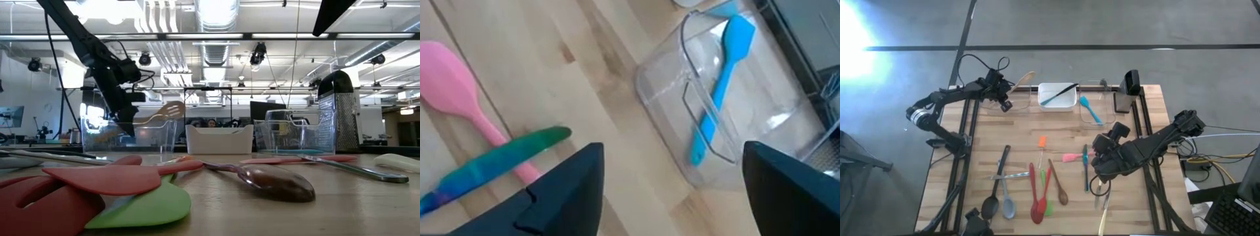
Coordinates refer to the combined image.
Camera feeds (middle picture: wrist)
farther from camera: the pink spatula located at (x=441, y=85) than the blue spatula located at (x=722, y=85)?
No.
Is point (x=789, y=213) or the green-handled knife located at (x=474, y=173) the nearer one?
Point (x=789, y=213).
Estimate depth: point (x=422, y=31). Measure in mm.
291 millimetres.
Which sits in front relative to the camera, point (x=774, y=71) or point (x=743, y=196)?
Point (x=743, y=196).
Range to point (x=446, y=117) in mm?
286 millimetres.
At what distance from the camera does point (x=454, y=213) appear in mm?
276 millimetres.
